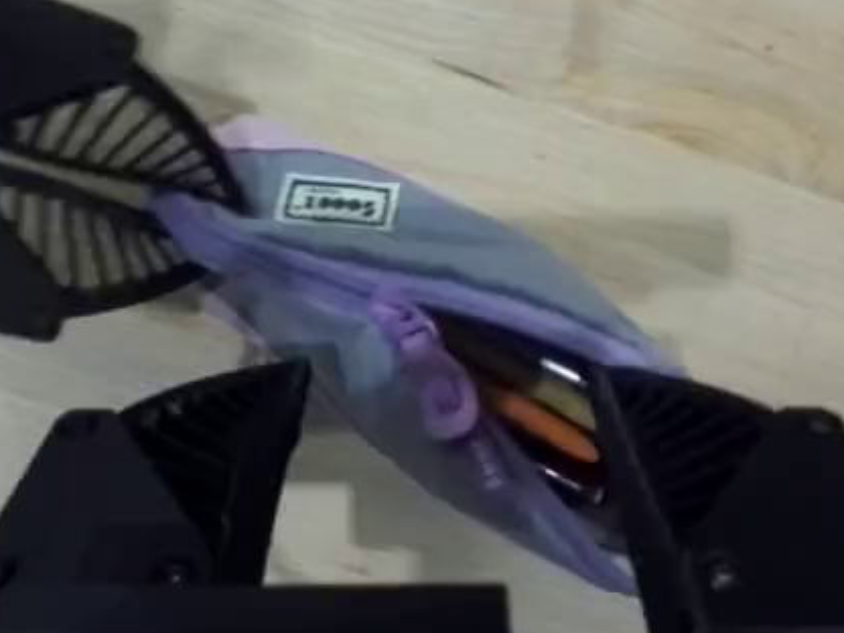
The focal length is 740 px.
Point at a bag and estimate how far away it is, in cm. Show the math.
Position in the image: (384, 283)
Endpoints: (363, 433), (530, 239)
Span in the image = sqrt((530 - 363)^2 + (433 - 239)^2) = 256 px
Real span ≈ 7.9 cm
Depth = focal length * real span / span in the image = 740 * 7.9 / 256 = 22.8 cm
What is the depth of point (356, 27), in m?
0.302
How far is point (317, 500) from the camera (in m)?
0.311
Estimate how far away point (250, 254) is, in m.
0.214
